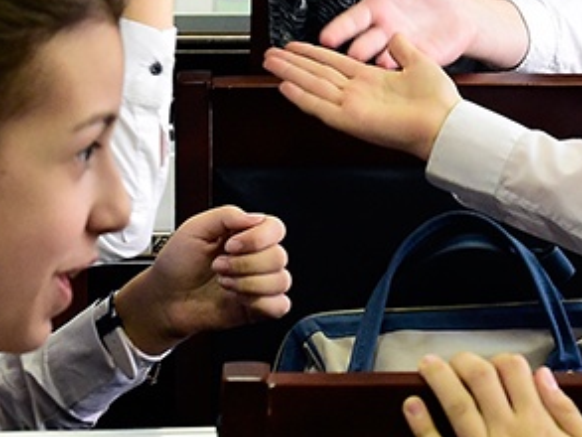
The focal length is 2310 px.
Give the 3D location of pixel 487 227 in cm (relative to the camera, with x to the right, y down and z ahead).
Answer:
(15, 1, 182)

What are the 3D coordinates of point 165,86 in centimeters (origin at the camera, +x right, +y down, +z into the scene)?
(-11, -11, 203)

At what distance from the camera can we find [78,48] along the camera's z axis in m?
1.42

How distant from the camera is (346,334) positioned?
1.89m

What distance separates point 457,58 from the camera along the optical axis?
235 cm

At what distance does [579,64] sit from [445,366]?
3.27 feet

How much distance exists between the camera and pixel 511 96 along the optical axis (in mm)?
2161

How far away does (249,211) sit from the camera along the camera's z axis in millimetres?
2213

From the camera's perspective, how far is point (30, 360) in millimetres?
2072

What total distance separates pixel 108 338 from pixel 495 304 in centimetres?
34

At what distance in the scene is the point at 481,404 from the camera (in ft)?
4.85

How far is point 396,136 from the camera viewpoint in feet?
6.75

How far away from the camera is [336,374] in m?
1.49

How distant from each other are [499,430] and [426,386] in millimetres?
59

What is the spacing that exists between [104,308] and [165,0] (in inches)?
10.7

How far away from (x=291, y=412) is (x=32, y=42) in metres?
0.29

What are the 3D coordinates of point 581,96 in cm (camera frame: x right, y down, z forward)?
(27, -12, 217)
